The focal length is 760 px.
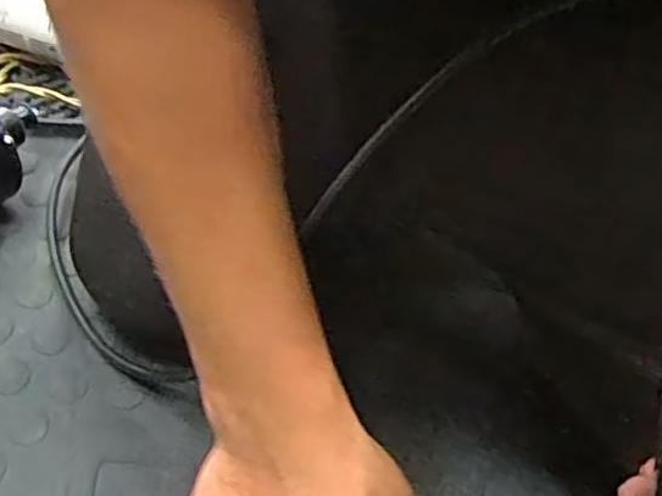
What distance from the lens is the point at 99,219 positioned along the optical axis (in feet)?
1.365

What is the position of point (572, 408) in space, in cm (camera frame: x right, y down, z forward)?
(14.0, 9.7, 48.1)

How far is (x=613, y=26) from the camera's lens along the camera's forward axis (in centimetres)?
39.5

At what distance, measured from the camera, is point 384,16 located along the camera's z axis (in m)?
0.402

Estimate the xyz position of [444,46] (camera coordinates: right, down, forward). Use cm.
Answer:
(5.5, -10.4, 40.9)

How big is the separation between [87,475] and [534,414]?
0.268 m

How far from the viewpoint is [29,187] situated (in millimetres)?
520

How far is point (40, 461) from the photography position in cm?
40.7

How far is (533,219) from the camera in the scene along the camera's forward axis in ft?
1.391

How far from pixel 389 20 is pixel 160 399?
0.251 metres

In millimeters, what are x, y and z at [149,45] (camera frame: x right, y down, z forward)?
(-66, -72, 267)

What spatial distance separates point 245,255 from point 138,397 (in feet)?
0.638

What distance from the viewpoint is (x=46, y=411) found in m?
0.427

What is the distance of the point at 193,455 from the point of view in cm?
43.0

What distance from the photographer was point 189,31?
0.273 metres
